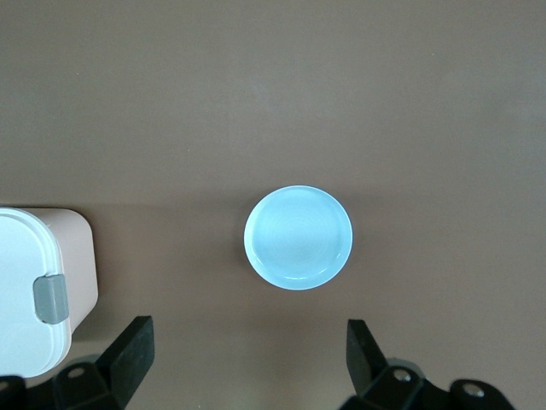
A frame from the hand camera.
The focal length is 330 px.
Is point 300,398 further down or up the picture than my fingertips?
Down.
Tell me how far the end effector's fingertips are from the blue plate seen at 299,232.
About 41.8 centimetres.
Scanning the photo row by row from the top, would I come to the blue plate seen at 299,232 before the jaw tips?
Yes.
